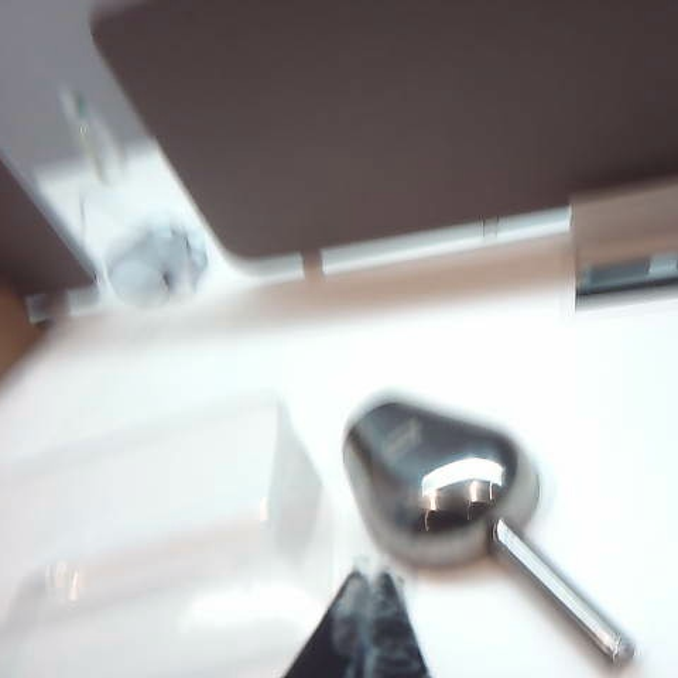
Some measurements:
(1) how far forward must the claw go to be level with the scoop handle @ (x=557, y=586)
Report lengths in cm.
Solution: 17.7cm
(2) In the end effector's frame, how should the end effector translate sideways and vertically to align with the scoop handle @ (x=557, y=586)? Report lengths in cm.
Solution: 7.9cm to the right / 23.0cm down
